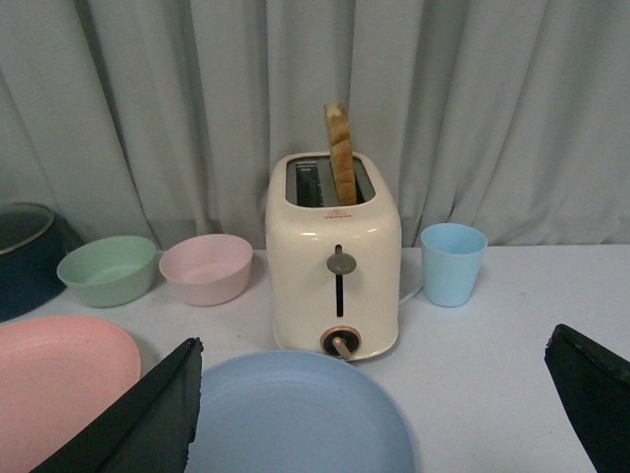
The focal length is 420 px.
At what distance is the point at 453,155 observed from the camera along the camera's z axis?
1.721 ft

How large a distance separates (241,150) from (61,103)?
0.22m

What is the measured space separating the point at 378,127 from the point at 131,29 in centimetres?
29.4

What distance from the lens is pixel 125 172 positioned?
1.849 feet

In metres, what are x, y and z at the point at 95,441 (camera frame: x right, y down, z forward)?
(-0.037, 0.035, 0.071)

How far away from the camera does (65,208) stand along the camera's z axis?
0.59 metres

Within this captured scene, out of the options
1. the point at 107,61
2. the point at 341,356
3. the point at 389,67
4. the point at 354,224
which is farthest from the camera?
the point at 107,61

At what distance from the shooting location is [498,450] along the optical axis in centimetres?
34.7

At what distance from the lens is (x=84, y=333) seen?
1.510 feet

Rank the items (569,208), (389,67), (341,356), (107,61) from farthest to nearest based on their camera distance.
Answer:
1. (569,208)
2. (107,61)
3. (389,67)
4. (341,356)

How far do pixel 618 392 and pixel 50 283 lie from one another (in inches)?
24.15

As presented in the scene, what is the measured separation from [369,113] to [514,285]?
0.29m

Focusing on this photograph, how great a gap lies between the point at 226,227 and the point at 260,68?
0.735 feet

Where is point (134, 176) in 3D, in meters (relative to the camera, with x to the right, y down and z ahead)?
(-0.241, -0.079, 0.571)

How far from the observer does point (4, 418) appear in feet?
1.27

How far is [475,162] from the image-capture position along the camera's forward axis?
1.760ft

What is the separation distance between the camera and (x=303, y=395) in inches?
15.47

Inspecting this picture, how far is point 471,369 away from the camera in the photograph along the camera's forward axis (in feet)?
1.39

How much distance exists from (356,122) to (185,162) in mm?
218

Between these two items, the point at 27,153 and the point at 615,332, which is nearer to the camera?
the point at 615,332

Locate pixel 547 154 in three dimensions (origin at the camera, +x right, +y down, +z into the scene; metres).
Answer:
(0.301, -0.106, 0.539)

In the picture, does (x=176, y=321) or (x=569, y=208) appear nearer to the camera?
(x=176, y=321)

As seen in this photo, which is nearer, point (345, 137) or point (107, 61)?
point (345, 137)
